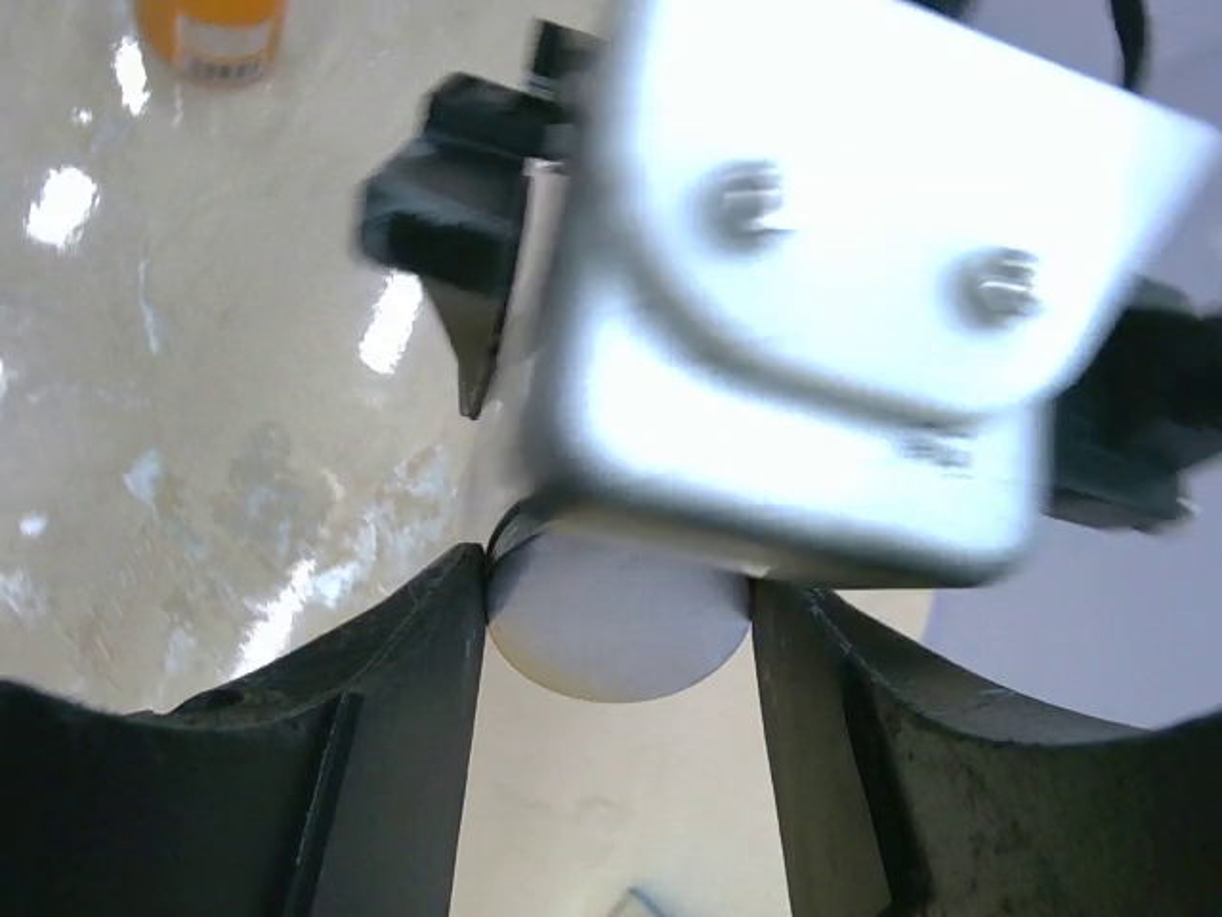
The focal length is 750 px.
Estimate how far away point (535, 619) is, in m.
0.147
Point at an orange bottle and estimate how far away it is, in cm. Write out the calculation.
Position in the image: (214, 39)
Edge pixels: (147, 42), (277, 42)
Apparent span = 277 - 147 = 130 px
Actual span: about 5.6 cm
Distance = focal length * actual span / apparent span = 750 * 5.6 / 130 = 32.3 cm
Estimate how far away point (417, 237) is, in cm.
10.4
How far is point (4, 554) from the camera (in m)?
0.330
